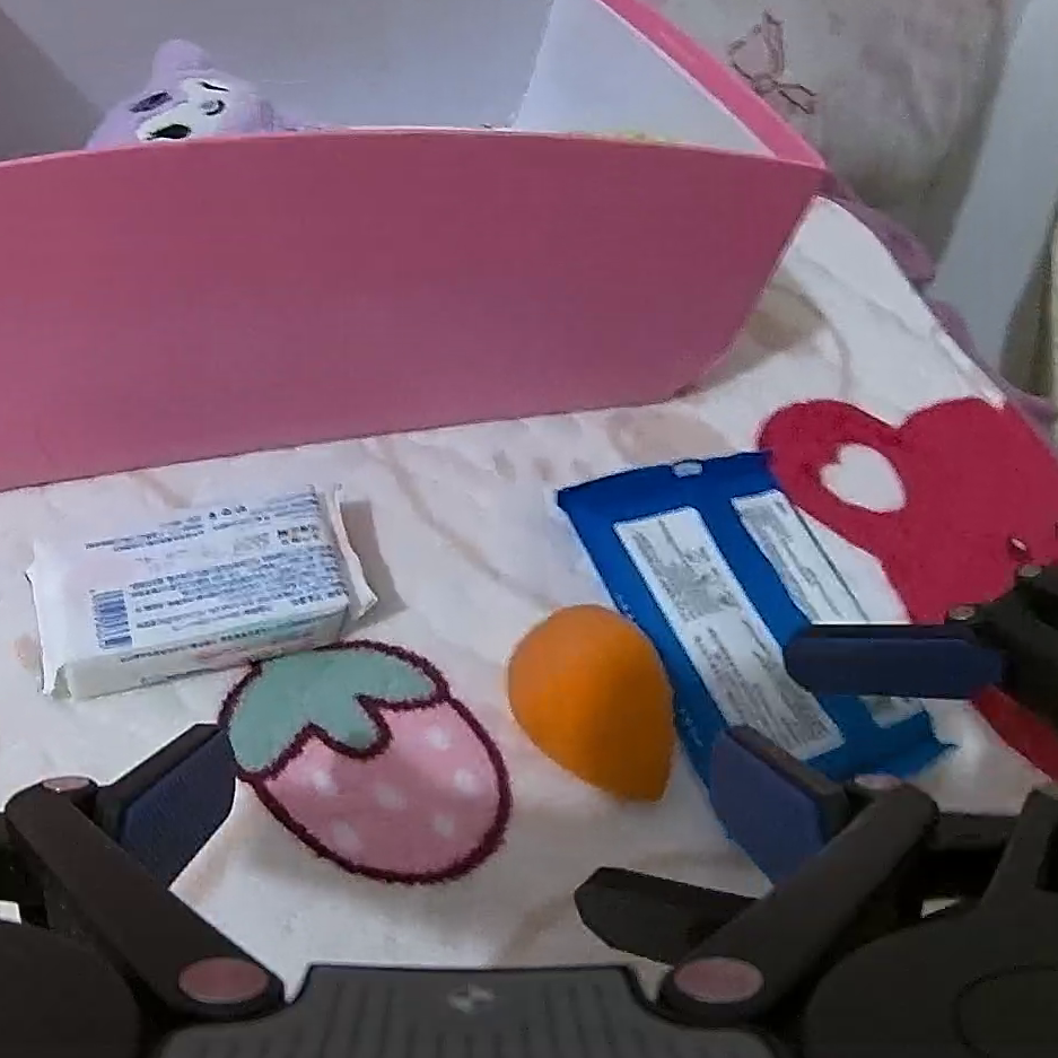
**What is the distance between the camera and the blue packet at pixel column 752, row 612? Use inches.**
The blue packet at pixel column 752, row 612 is at a depth of 9 in.

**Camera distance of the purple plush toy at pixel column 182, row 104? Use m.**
The purple plush toy at pixel column 182, row 104 has a depth from the camera of 0.24 m.

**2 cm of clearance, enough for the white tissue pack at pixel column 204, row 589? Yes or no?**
no

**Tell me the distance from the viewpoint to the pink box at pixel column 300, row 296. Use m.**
Relative to the camera, the pink box at pixel column 300, row 296 sits at a depth of 0.21 m.

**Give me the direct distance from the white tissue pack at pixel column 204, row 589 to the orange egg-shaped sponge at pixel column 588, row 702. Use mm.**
In the real scene, the white tissue pack at pixel column 204, row 589 and the orange egg-shaped sponge at pixel column 588, row 702 are separated by 99 mm, point to point.

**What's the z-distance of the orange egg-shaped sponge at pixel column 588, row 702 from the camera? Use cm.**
The distance between the lens and the orange egg-shaped sponge at pixel column 588, row 702 is 20 cm.

